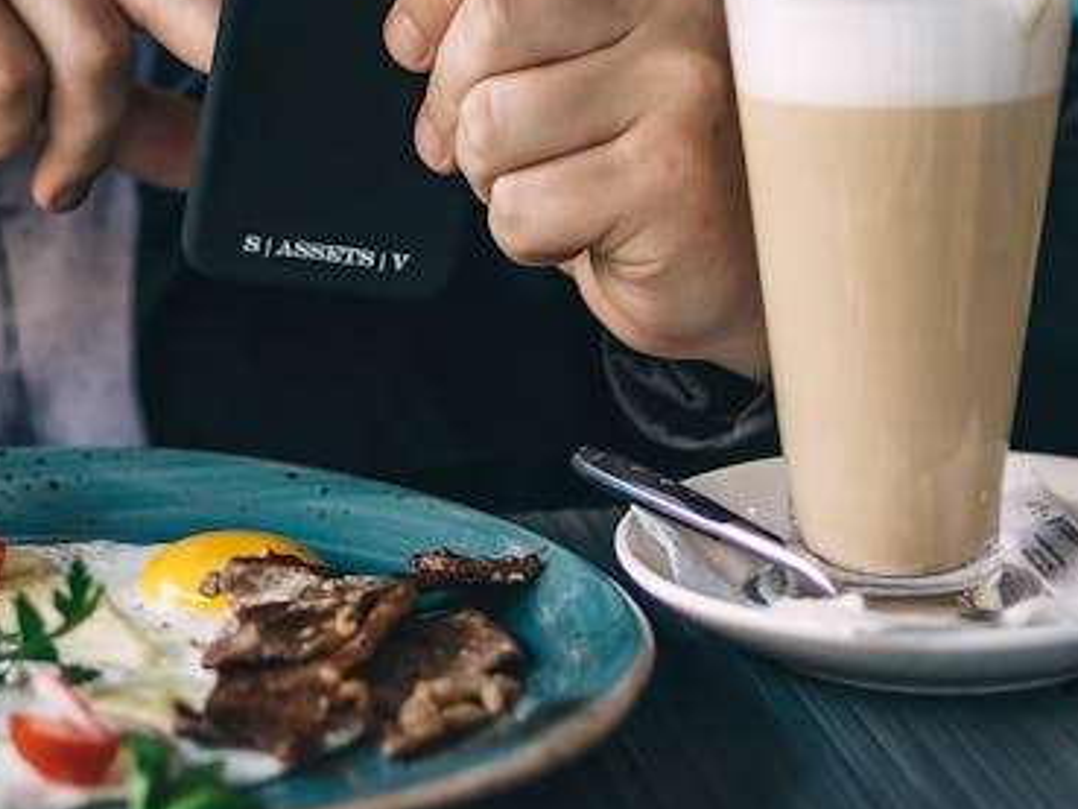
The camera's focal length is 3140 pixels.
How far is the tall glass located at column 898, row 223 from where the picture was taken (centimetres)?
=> about 69.4 centimetres
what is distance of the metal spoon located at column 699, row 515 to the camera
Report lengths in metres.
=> about 0.736 metres
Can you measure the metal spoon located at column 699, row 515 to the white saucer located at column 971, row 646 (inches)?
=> about 4.2 inches
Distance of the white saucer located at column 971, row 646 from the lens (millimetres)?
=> about 641 millimetres
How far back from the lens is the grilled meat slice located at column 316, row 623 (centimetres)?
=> about 66.3 centimetres
